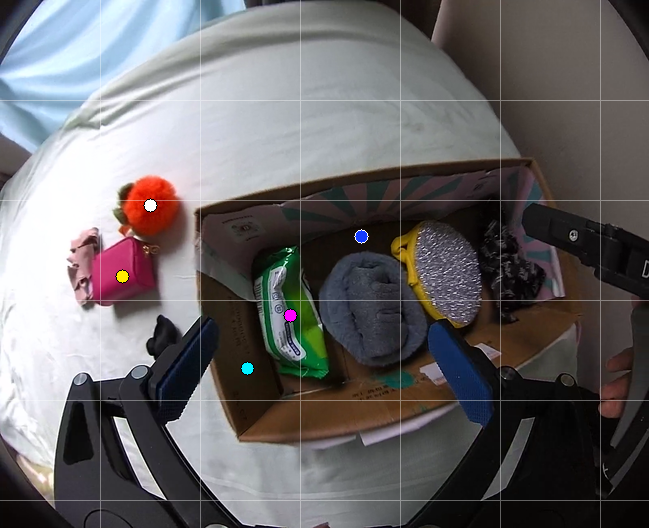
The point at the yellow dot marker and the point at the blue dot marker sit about 270 mm from each other.
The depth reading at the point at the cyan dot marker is 170 mm.
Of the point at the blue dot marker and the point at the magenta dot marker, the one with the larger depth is the point at the blue dot marker.
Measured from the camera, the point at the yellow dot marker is 212 mm away.
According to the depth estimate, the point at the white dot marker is 217 mm from the camera.
